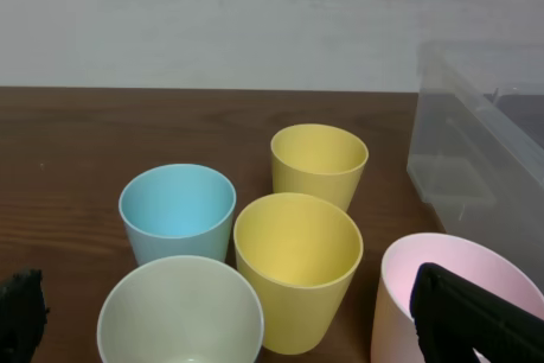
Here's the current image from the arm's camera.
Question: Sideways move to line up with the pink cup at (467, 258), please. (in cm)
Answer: 14.3 cm to the right

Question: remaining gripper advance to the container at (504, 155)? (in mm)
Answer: 131 mm

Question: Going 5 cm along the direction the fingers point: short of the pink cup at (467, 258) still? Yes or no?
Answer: Yes

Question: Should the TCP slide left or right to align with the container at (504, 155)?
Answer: Right

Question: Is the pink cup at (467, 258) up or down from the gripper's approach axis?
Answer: Down

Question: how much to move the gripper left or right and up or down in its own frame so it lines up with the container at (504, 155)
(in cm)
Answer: 16.8 cm to the right and 3.0 cm down

